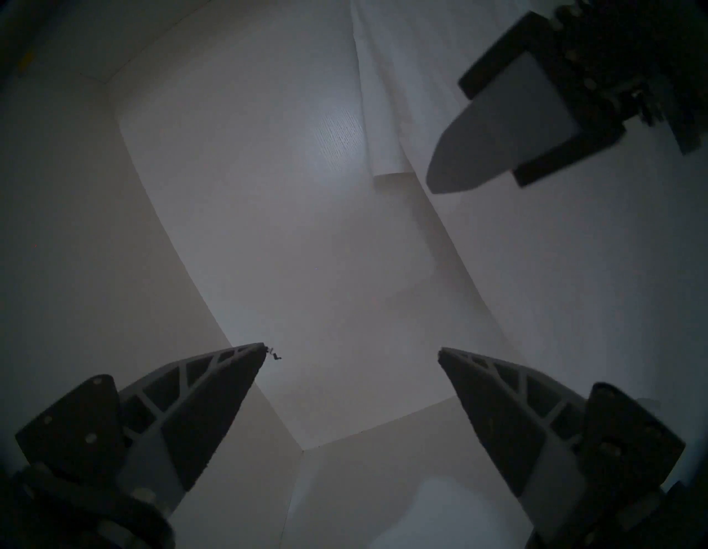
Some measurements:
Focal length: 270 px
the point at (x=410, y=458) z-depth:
48.7 centimetres.
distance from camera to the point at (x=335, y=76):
42.8 centimetres.
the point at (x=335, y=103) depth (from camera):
44.0 centimetres.
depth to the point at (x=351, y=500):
45.5 centimetres.
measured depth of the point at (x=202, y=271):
52.3 centimetres.
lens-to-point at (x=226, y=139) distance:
46.1 centimetres.
